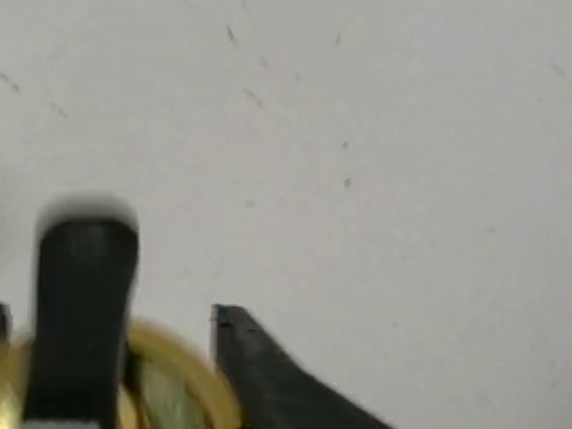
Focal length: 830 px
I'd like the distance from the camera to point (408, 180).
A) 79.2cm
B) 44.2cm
B) 44.2cm
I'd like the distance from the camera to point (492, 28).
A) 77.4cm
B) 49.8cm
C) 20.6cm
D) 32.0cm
B) 49.8cm
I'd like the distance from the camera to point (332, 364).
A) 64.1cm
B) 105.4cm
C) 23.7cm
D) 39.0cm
D) 39.0cm
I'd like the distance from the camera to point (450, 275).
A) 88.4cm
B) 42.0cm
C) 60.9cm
B) 42.0cm
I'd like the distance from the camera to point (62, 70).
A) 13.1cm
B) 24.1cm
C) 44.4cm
C) 44.4cm
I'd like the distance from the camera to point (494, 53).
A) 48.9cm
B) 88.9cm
A) 48.9cm
